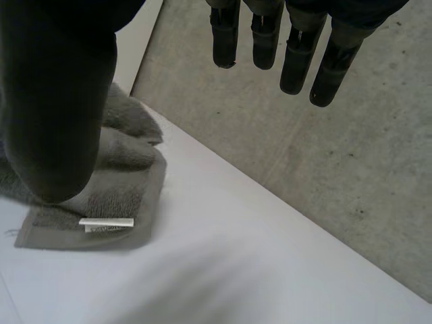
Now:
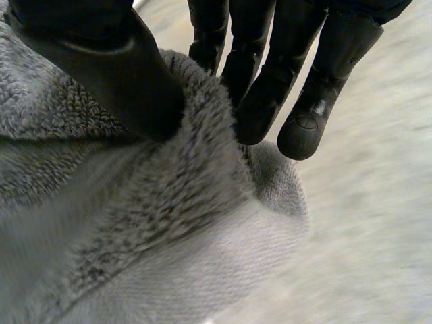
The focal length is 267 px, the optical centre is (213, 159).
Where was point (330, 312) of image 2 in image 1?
out of view
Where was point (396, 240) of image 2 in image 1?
out of view
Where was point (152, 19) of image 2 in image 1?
out of view
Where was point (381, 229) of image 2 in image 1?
out of view
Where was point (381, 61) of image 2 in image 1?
out of view
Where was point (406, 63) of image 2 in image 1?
out of view
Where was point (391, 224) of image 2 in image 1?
out of view
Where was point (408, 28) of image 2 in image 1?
out of view
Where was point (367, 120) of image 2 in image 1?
out of view
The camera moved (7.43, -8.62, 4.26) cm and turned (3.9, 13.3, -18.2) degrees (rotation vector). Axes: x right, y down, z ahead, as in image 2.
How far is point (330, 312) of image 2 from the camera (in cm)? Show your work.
Same point in image 1: out of view, so can't triangulate
Depth by eye ≈ 48.5 cm
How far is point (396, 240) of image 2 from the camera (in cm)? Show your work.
Same point in image 1: out of view, so can't triangulate
Depth by eye ≈ 47.3 cm
